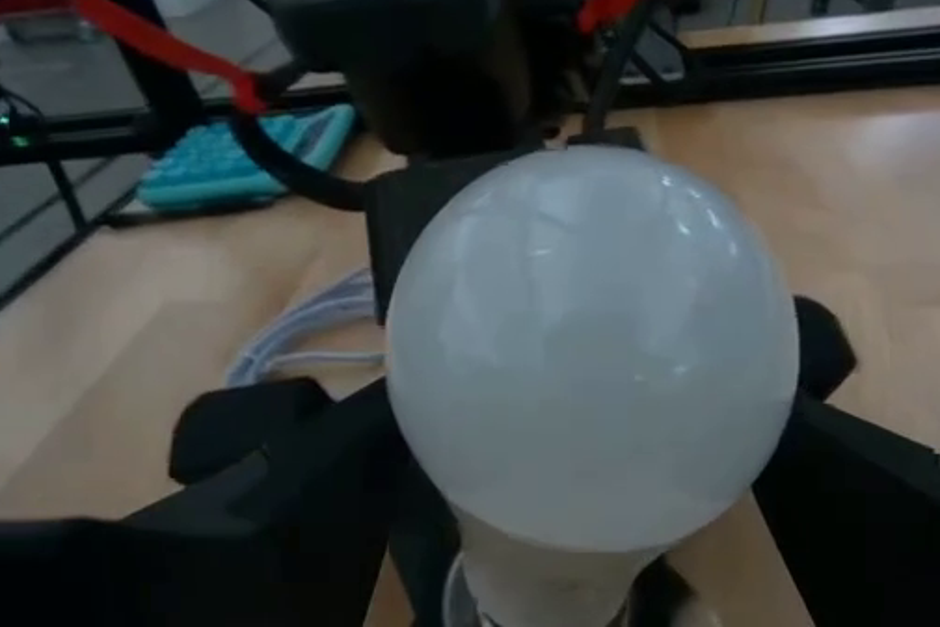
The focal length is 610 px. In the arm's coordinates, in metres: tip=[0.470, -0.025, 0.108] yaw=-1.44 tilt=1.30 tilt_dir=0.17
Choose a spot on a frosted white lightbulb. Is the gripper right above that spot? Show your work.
Frosted white lightbulb: pixel (592, 346)
Going straight down, the gripper lands: below the picture
Gap right in the picture ≈ 0.004 m
Gap up in the picture ≈ -0.026 m, after correcting for the viewing angle (in raw pixels, the point is above the landing spot)
Picture right, in the arm's axes = (cos(yaw), sin(yaw)) = (cos(-1.44), sin(-1.44)) = (0.130, -0.991)
Picture up, in the arm's axes = (-sin(yaw), cos(yaw)) = (0.991, 0.130)
Move = gap right * picture right + gap up * picture up = 0.004 * (0.130, -0.991) + (-0.026) * (0.991, 0.130) = (-0.025, -0.007) m
New position = tip + move = (0.470, -0.025) + (-0.025, -0.007) = (0.445, -0.032) m
Length of the move = sqrt((-0.025)^2 + (-0.007)^2) = 0.026 m
Lined up (within 0.02 m)? 0.026 >= 0.02, so no
